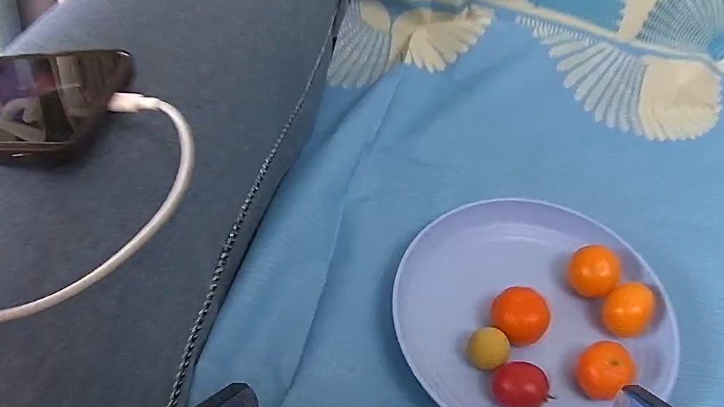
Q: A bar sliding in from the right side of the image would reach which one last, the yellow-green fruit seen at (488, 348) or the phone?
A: the phone
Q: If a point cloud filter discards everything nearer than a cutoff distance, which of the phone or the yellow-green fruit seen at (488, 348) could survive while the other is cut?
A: the yellow-green fruit
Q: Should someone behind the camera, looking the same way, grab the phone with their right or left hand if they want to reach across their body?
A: right
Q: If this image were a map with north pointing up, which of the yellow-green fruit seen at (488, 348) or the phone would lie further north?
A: the phone
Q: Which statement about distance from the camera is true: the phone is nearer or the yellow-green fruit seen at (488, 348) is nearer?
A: the phone is nearer
